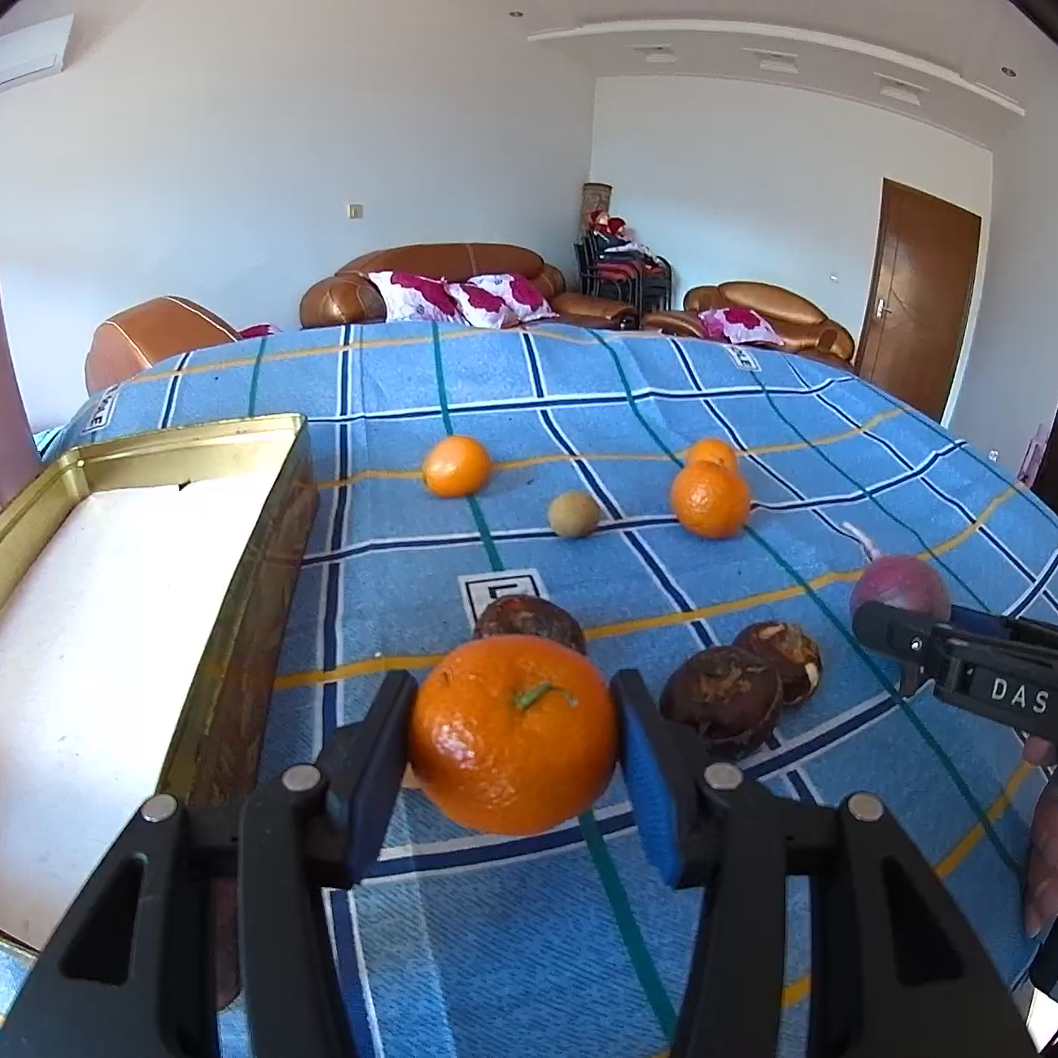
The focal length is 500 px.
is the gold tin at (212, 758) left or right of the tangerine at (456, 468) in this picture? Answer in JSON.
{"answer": "left"}
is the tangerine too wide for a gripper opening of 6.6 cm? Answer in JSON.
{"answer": false}
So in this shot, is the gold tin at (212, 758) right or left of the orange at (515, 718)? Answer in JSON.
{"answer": "left"}
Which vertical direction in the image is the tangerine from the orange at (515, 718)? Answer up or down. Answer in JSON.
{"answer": "up"}
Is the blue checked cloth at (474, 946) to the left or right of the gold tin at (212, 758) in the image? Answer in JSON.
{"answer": "right"}
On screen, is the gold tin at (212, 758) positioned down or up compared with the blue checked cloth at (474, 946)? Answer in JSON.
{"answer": "up"}
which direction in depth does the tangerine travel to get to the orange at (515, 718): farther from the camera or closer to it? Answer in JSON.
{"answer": "closer"}
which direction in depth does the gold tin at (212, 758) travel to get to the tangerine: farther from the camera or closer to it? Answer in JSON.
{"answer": "farther"}
